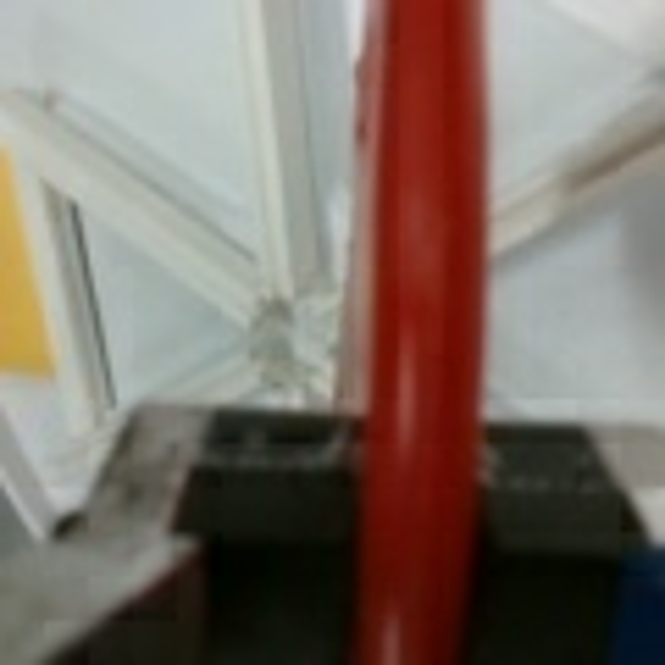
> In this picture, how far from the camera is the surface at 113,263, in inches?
8.3 inches
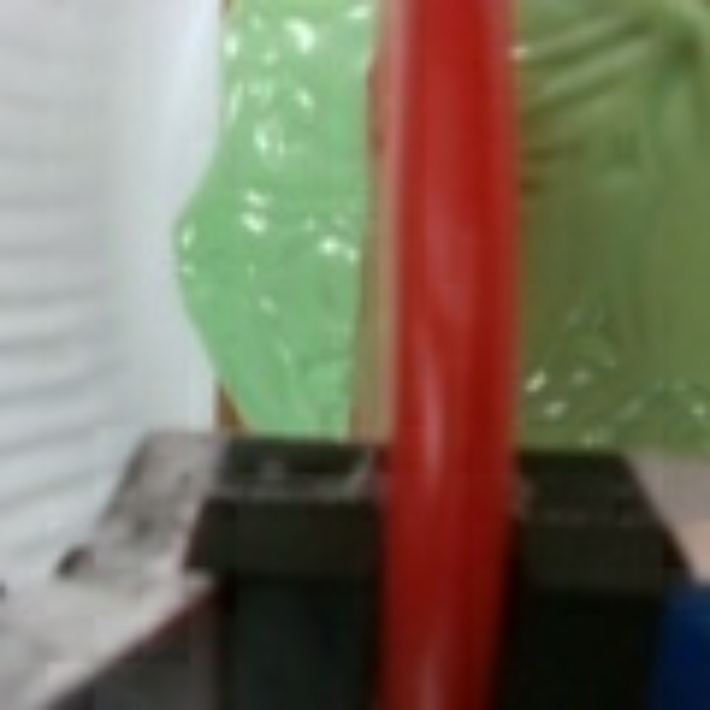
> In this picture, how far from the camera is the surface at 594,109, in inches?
3.4 inches
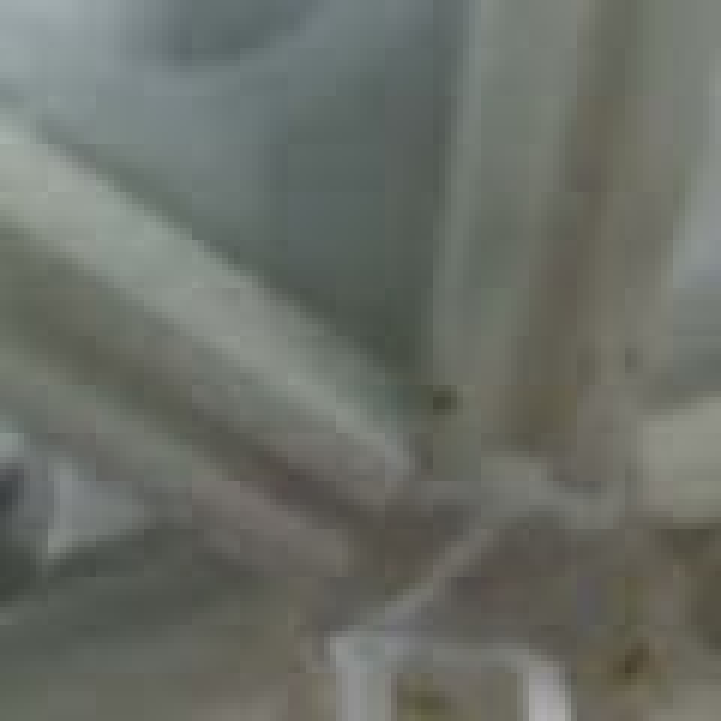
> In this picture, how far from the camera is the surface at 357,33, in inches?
1.7 inches
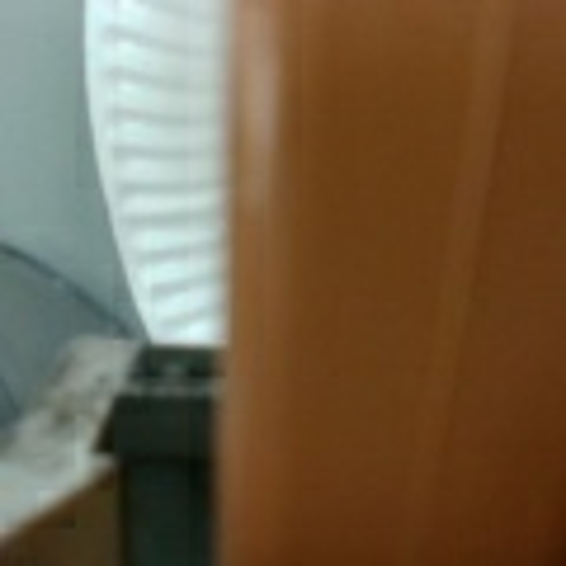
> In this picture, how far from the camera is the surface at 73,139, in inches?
8.4 inches
